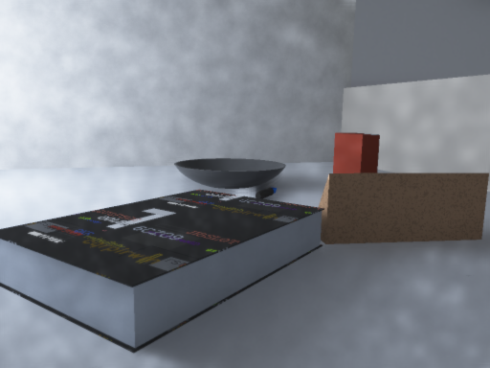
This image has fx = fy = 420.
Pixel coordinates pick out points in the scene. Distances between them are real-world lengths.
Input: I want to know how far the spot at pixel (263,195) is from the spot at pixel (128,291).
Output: 366 mm
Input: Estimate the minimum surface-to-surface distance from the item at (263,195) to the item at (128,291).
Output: 129 mm
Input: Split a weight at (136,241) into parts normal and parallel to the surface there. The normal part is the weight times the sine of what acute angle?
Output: 90°
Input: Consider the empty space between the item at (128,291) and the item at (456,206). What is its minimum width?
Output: 6 mm
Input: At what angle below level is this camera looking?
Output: 9°
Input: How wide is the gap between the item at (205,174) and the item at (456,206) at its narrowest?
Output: 195 mm
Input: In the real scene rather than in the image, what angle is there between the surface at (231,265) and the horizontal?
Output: 90°
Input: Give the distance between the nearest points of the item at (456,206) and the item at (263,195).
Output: 149 mm
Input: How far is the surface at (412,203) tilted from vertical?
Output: 0°
